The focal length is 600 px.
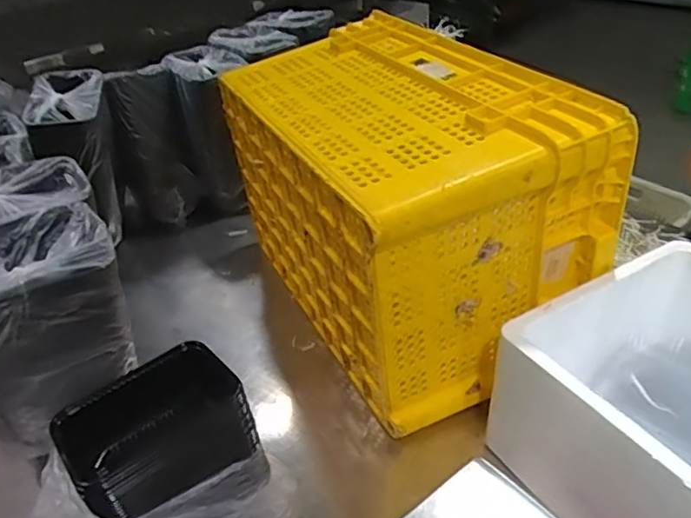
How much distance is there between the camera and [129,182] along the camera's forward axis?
1.201 meters

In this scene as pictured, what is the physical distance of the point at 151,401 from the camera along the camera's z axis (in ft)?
2.189

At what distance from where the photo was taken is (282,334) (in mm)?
968

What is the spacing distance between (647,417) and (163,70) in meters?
1.030

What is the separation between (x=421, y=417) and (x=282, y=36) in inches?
33.96

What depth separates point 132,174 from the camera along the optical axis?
1.188 meters

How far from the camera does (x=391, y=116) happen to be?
2.473 feet

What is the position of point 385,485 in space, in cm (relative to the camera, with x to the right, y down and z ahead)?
(5.3, 30.5, 81.3)

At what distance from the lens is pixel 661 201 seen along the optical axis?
171.9 cm

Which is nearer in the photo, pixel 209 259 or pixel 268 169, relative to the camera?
pixel 268 169

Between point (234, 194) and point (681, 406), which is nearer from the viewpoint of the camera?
point (681, 406)

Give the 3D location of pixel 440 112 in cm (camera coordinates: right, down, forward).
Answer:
(11.5, -17.9, 73.9)

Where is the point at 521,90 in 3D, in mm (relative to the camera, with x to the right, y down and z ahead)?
(212, -203, 737)

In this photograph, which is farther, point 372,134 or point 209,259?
point 209,259

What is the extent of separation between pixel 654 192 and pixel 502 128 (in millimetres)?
1263

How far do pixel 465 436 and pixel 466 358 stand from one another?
0.375ft

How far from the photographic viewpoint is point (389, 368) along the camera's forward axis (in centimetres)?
73.7

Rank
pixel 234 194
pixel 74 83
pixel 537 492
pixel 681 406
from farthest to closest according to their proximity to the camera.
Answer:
pixel 234 194 > pixel 74 83 > pixel 681 406 > pixel 537 492

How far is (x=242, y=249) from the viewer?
4.104 ft

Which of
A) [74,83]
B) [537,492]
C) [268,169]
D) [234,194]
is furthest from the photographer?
[234,194]

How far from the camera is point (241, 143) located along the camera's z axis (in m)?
1.007

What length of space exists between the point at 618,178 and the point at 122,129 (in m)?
0.867

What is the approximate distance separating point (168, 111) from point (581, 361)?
867 mm
